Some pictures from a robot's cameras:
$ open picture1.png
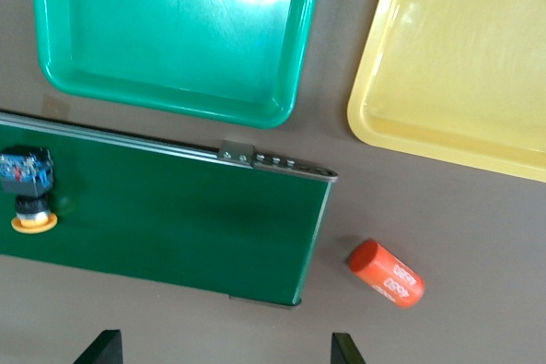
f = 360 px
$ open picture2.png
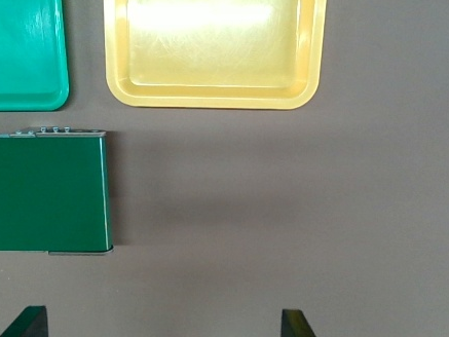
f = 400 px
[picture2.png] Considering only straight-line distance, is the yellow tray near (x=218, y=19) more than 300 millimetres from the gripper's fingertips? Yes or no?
yes
